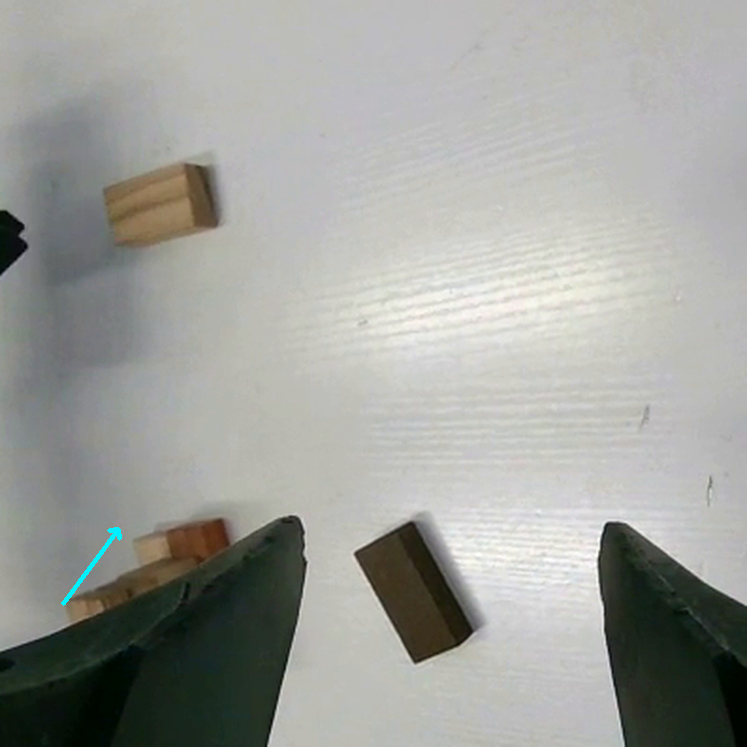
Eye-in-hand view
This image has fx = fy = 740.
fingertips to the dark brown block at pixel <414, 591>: 194mm
